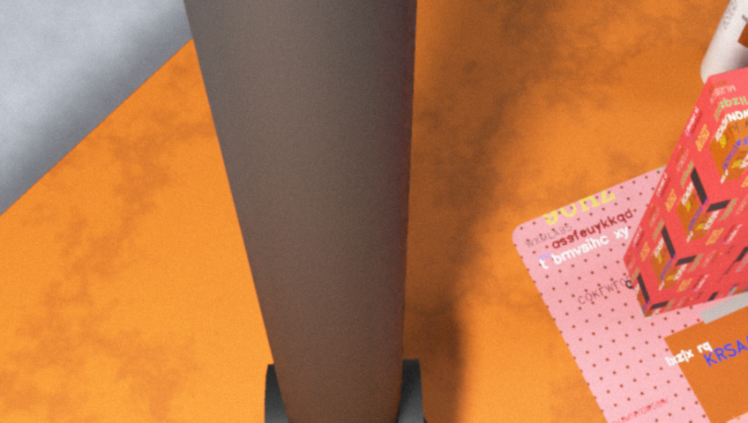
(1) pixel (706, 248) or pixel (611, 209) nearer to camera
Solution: Pixel (706, 248)
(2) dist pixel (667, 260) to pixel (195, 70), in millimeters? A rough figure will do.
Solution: 441 mm
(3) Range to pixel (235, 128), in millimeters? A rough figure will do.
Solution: 408 mm
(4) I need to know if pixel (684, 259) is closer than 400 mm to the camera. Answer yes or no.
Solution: No
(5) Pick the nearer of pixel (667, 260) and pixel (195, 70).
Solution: Pixel (667, 260)
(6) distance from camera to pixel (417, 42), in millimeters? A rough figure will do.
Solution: 1080 mm
